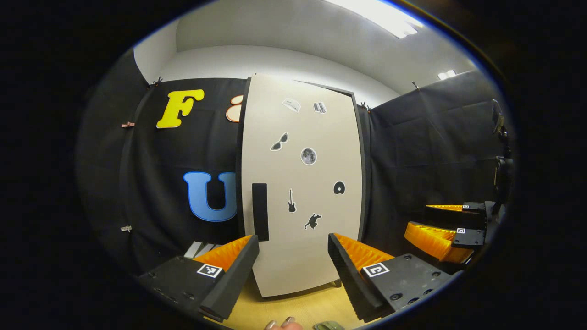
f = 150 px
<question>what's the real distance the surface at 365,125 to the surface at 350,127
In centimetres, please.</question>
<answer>93.5 cm</answer>
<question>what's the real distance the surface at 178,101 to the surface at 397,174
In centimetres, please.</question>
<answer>161.0 cm</answer>
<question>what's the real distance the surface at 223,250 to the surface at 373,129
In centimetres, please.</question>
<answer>141.4 cm</answer>
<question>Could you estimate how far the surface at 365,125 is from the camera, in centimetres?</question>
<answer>117.8 cm</answer>
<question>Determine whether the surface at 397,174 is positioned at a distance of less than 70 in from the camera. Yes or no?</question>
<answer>yes</answer>
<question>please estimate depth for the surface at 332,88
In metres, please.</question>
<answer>0.443 m</answer>
